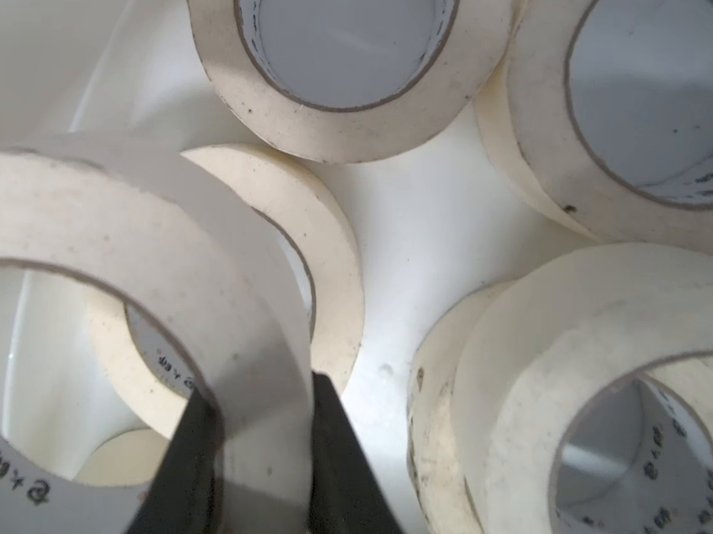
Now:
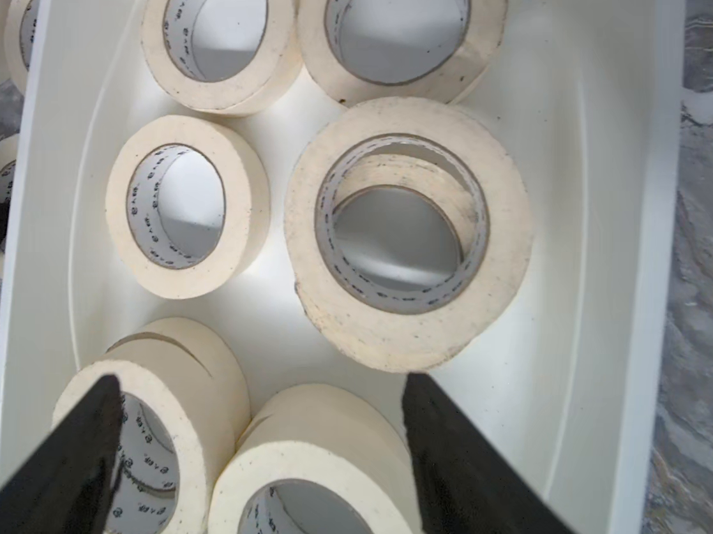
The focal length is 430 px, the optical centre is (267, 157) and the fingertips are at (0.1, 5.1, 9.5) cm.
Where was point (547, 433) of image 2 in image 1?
out of view
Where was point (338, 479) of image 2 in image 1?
out of view
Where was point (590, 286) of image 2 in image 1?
out of view
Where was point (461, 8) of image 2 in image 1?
out of view
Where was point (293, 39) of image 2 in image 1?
[498, 73]
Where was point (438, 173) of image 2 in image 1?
out of view
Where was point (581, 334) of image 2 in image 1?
out of view
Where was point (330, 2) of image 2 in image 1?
[580, 21]
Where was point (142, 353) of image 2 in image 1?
out of view
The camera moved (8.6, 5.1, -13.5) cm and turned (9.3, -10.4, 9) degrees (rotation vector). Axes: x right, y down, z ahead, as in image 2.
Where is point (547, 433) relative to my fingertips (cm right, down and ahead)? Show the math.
Match in image 1: out of view, so can't triangulate
Estimated depth ≈ 22.2 cm
Right of the camera ≈ 14.6 cm
Down from the camera ≈ 13.4 cm
Offset = (right, down, depth) - fingertips = (14.6, 13.4, 22.2) - (0.1, 5.1, 9.5) = (14.5, 8.3, 12.7) cm
Between the fingers? no
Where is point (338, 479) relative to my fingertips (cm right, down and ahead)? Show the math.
Match in image 1: out of view, so can't triangulate
Estimated depth ≈ 21.3 cm
Right of the camera ≈ 3.6 cm
Down from the camera ≈ 14.9 cm
Offset = (right, down, depth) - fingertips = (3.6, 14.9, 21.3) - (0.1, 5.1, 9.5) = (3.5, 9.8, 11.8) cm
Between the fingers? no
